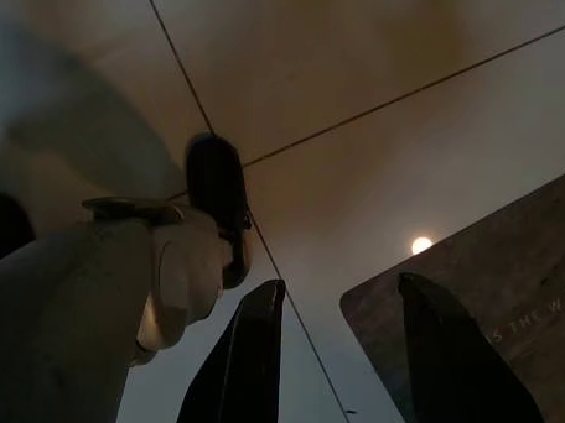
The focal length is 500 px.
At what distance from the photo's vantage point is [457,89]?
22.79 inches

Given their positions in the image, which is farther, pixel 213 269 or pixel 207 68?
pixel 207 68

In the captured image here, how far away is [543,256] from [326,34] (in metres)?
0.386

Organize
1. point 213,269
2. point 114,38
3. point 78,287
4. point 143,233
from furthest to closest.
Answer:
point 114,38
point 213,269
point 143,233
point 78,287

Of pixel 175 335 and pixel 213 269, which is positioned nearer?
pixel 175 335

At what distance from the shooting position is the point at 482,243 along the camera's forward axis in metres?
0.620

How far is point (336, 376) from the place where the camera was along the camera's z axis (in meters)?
0.654

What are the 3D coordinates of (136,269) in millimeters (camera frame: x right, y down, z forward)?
(-63, 25, 220)

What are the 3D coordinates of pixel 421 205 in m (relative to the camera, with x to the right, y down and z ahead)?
(0.170, -0.007, 0.609)

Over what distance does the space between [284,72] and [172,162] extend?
16.4cm

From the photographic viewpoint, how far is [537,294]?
0.634 m

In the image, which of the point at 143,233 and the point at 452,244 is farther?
the point at 452,244

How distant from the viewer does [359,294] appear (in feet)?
2.071

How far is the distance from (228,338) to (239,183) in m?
0.503

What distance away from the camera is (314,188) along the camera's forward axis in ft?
1.968

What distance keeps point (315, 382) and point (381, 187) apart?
0.270m

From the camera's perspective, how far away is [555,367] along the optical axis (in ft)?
2.140

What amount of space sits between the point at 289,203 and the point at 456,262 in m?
0.225

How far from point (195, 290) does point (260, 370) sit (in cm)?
24.1

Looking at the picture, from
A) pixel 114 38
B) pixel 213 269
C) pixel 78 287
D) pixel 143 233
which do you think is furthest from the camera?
pixel 114 38

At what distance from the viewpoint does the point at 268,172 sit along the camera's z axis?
1.948ft

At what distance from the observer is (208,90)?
1.881ft

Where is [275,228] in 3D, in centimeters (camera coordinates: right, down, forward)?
(-0.8, 2.0, 60.9)
